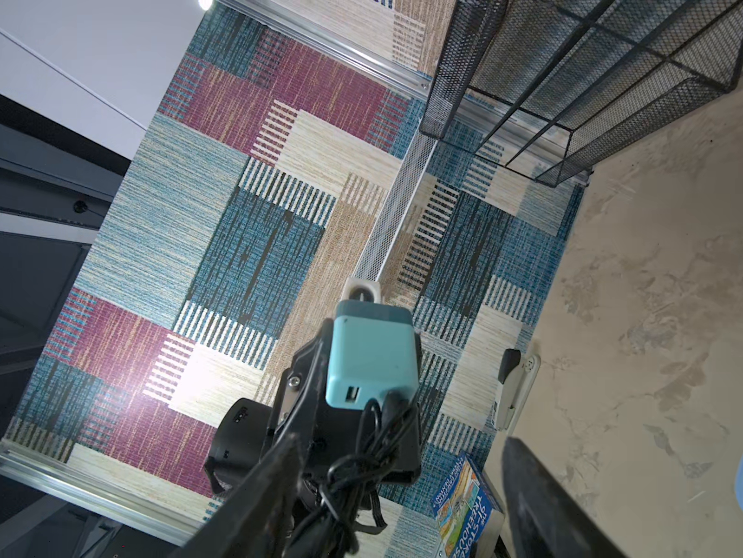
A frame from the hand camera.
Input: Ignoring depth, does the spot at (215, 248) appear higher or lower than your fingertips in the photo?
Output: higher
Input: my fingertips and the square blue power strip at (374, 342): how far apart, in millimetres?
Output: 52
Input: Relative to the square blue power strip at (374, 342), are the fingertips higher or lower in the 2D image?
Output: lower
